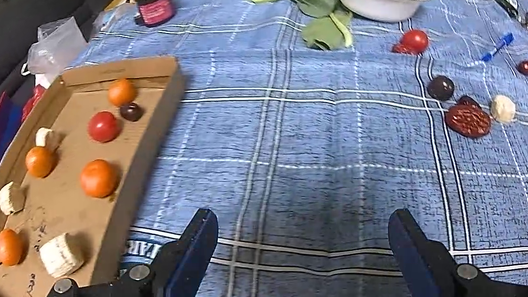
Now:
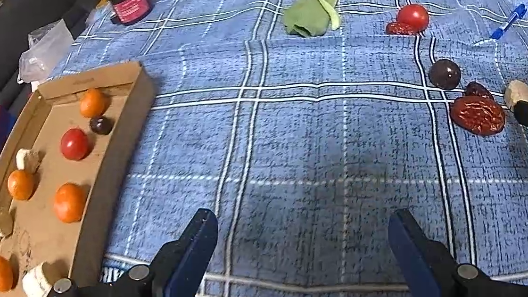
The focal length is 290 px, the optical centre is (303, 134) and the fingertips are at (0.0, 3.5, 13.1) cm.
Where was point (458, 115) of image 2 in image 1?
[452, 120]
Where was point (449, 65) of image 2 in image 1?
[444, 80]
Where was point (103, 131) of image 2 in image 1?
[133, 117]
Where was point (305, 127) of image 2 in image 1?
[325, 124]
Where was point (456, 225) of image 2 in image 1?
[452, 206]
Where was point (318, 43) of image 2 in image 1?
[335, 56]
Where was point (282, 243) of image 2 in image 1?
[308, 215]
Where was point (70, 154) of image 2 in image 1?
[98, 135]
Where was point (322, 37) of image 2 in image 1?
[339, 52]
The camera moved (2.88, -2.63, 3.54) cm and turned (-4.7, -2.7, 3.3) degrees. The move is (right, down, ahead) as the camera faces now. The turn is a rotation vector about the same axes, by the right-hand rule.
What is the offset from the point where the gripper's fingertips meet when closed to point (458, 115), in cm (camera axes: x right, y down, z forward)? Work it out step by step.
In image 1: (452, 120)
Lens distortion: large, but it mostly cancels out here
With the camera's turn undone = (452, 120) rotated by (4.7, 2.7, -3.3) degrees = (469, 86)
Disparity in y = 86 - 115 = -29 px
Pixels from centre = 86 - 134 = -48 px
Depth = (focal length * move down - pixels from centre * move ahead) / disparity = (290 * (-2.63) - (-48) * 3.54) / (-29) = (-762.7 - (-169.92)) / (-29) = -592.78 / (-29) = 20.4 cm
Right of the camera ≈ 12.1 cm
Down from the camera ≈ -1.5 cm
From the fingertips = (right, down, depth) - fingertips = (12.1, -1.5, 20.4) - (0.0, 3.5, 13.1) = (12.1, -5.0, 7.3) cm
Is that point where the fingertips would close? no
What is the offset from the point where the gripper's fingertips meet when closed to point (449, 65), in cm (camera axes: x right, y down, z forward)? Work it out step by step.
In image 1: (444, 80)
Lens distortion: large, but it mostly cancels out here
With the camera's turn undone = (444, 80) rotated by (4.7, 2.7, -3.3) degrees = (460, 44)
Disparity in y = 44 - 65 = -21 px
Pixels from centre = 44 - 134 = -90 px
Depth = (focal length * move down - pixels from centre * move ahead) / disparity = (290 * (-2.63) - (-90) * 3.54) / (-21) = (-762.7 - (-318.6)) / (-21) = -444.1 / (-21) = 21.1 cm
Right of the camera ≈ 11.9 cm
Down from the camera ≈ -5.6 cm
From the fingertips = (right, down, depth) - fingertips = (11.9, -5.6, 21.1) - (0.0, 3.5, 13.1) = (11.9, -9.1, 8.0) cm
Is that point where the fingertips would close? no
